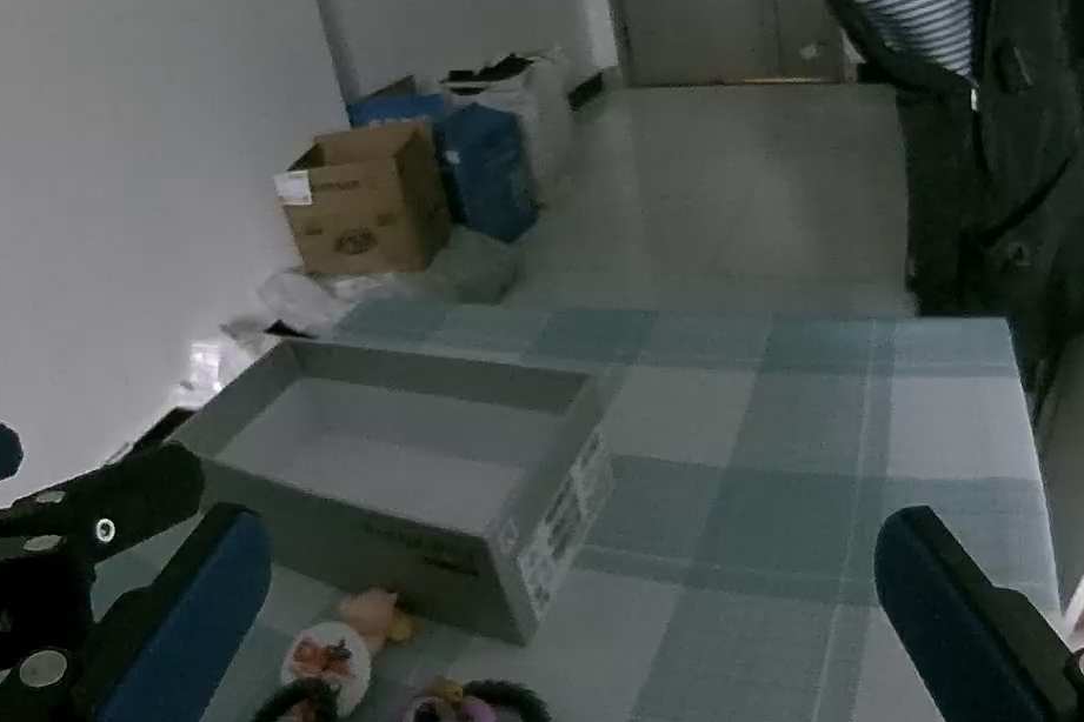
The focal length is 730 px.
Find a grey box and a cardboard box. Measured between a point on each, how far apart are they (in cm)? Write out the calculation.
Grey box: at (454, 482), depth ≈ 33.7 cm
Cardboard box: at (364, 201), depth ≈ 121.4 cm
Difference in the image plane ≈ 40.0 cm
Depth difference = 121.4 - 33.7 = 87.7 cm
Straight-line distance = sqrt(difference in the image plane^2 + depth difference^2) = sqrt(40.0^2 + 87.7^2) = 96.4 cm
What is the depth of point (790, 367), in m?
0.375
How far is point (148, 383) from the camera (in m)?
1.059
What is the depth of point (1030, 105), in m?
0.424
